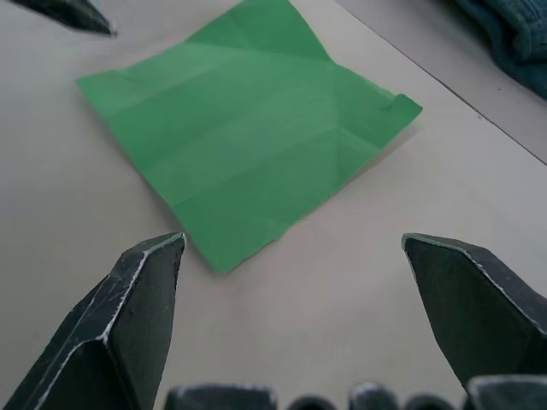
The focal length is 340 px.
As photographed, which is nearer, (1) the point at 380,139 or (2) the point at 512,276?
(2) the point at 512,276

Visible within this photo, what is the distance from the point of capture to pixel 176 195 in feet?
0.591

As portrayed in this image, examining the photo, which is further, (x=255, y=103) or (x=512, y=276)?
(x=255, y=103)

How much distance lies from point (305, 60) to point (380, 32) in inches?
3.01

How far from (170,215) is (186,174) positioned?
2.5cm

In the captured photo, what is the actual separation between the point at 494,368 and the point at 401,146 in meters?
0.165

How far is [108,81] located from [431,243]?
0.686ft

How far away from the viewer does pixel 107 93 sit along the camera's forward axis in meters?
0.205

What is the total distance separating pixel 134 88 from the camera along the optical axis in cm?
21.0

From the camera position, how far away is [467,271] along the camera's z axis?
0.071 metres

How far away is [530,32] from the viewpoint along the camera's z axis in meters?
0.224

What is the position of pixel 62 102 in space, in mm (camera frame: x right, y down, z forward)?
(-131, -62, 206)

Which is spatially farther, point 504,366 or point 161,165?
point 161,165

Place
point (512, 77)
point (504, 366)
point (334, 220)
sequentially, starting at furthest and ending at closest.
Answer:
point (512, 77) → point (334, 220) → point (504, 366)

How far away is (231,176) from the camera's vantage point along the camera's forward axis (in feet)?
0.618

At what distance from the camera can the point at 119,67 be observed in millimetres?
226

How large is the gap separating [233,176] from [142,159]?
53mm

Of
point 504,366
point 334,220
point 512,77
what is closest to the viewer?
point 504,366

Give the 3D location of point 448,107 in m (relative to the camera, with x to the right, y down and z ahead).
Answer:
(0.123, -0.067, 0.233)

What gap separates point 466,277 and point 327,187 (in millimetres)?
120

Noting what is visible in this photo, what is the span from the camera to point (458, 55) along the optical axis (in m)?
0.263

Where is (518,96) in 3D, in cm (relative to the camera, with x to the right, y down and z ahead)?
(18.4, -8.0, 24.9)

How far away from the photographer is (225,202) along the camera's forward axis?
0.591 ft
